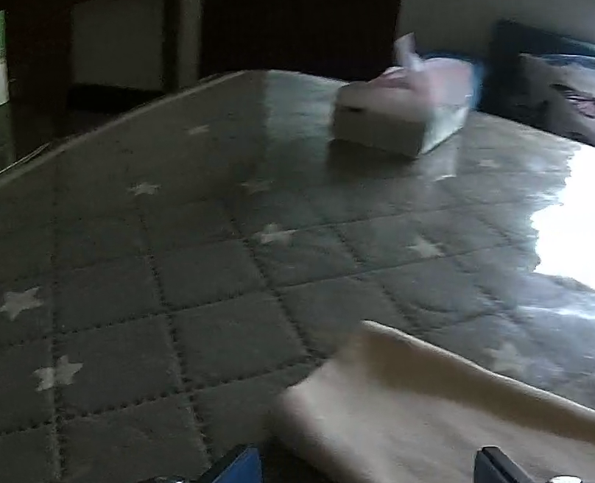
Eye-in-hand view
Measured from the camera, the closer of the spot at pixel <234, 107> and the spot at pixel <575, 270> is the spot at pixel <575, 270>.
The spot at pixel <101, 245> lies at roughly 29 cm from the camera.
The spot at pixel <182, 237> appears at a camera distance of 31 cm.
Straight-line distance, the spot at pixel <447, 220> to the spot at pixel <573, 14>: 176 cm.
